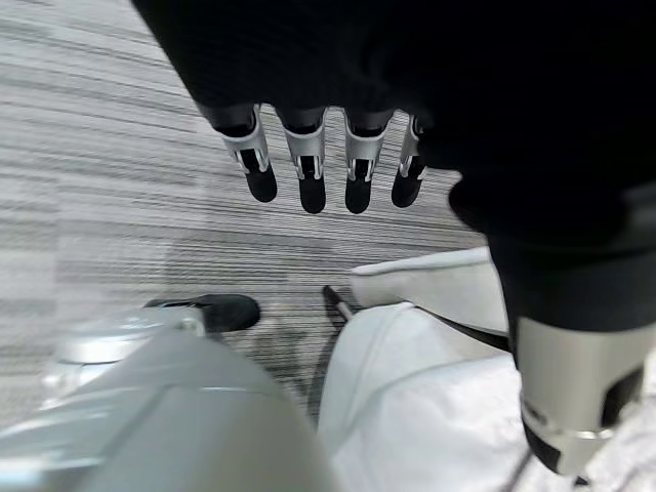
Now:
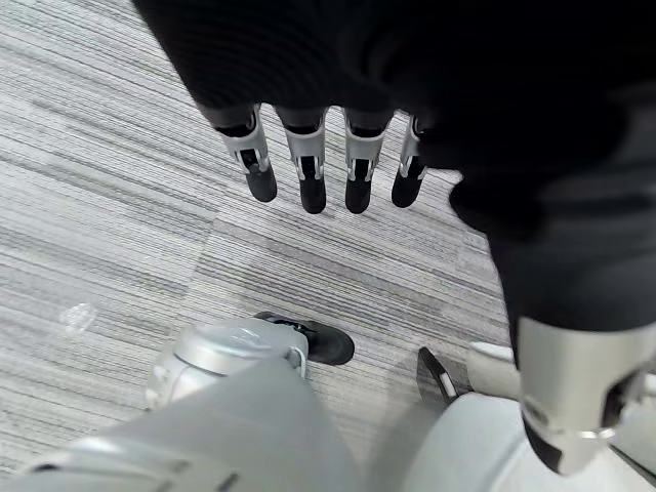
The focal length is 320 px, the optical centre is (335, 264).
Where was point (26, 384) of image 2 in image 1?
out of view
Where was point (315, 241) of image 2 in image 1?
[183, 215]
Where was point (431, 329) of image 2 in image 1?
[328, 268]
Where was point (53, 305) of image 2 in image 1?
out of view
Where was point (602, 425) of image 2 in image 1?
on the gripper
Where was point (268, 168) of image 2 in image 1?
on the gripper
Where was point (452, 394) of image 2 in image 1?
[350, 317]
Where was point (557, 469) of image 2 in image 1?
on the gripper
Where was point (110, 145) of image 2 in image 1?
out of view
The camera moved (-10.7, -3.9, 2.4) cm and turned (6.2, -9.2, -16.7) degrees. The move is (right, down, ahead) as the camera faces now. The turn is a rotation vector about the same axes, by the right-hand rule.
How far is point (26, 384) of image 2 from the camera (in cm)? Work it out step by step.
Match in image 1: out of view, so can't triangulate
Depth by eye ~ 48.4 cm
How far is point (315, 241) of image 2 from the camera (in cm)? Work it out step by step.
Match in image 1: (183, 215)
Lens distortion: small
Corrected for the turn = (183, 215) rotated by (-6.2, 9.2, 16.7) degrees = (257, 220)
Parallax in x = 257 - 315 = -58 px
Pixels from centre = 257 - 335 = -78 px
Depth = (focal length * move right - pixels from centre * move ahead) / parallax = (320 * (-10.7) - (-78) * 2.4) / (-58) = (-3424 - (-187.2)) / (-58) = -3236.8 / (-58) = 55.8 cm
